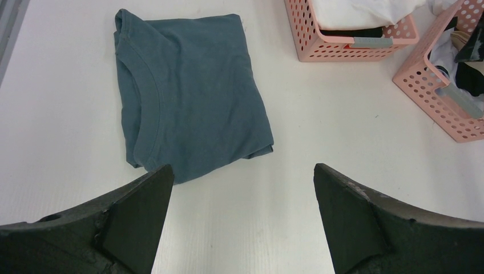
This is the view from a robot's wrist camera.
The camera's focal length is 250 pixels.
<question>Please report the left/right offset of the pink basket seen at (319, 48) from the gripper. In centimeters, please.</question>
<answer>Something like 12.9 cm right.</answer>
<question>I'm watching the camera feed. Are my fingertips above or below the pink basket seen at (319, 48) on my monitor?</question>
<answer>In the image, the fingertips are below the pink basket seen at (319, 48).</answer>
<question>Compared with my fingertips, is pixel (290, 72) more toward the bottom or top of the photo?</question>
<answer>Pixel (290, 72) is closer to the top edge than the fingertips.</answer>
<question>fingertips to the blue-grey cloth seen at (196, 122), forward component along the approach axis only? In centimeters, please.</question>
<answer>Something like 16.1 cm.</answer>
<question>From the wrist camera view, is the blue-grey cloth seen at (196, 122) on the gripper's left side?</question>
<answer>yes</answer>
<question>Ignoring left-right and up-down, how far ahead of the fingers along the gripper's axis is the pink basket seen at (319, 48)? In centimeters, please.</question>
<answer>Estimated 30.0 cm.</answer>
